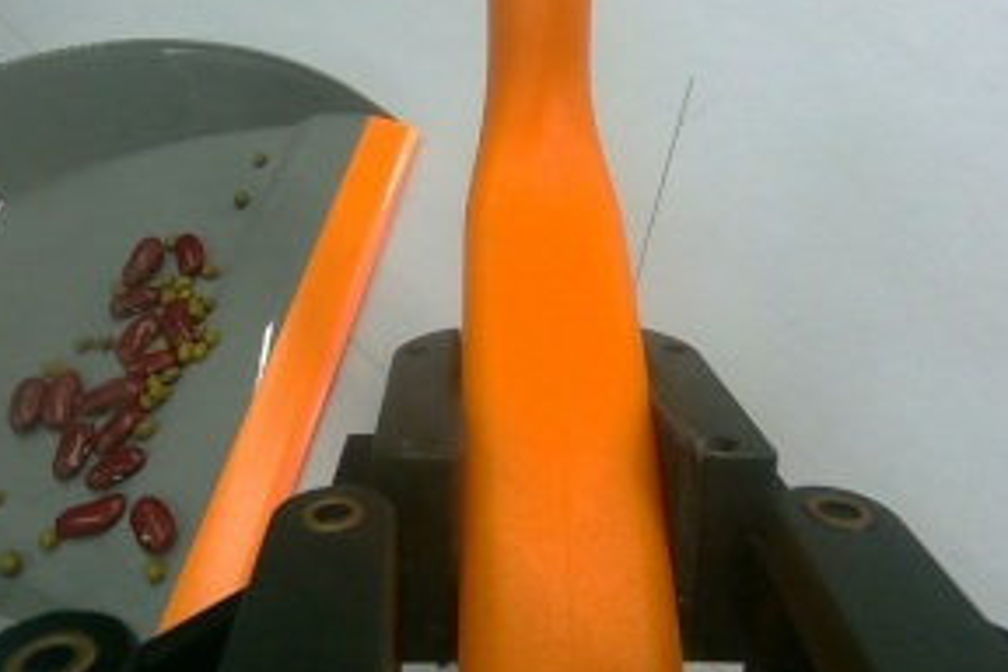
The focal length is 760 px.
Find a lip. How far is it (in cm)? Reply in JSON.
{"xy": [302, 365], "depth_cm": 20.7}
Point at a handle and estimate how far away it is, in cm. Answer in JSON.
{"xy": [554, 365], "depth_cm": 9.0}
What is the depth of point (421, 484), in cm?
7.7
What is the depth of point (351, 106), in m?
0.269
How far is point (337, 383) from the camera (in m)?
0.208
